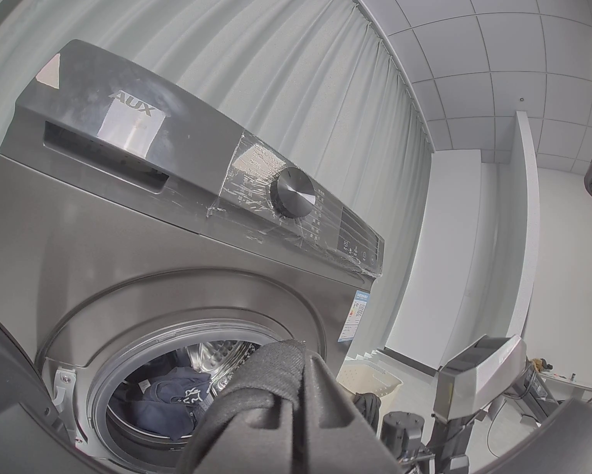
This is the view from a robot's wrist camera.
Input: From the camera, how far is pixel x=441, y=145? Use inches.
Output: 95.6 in
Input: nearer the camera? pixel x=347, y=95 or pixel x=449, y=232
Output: pixel x=347, y=95
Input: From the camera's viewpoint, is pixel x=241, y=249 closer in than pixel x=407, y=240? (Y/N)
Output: Y
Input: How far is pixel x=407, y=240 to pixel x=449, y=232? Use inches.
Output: 27.2 in
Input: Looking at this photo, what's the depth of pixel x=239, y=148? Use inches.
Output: 7.7 in
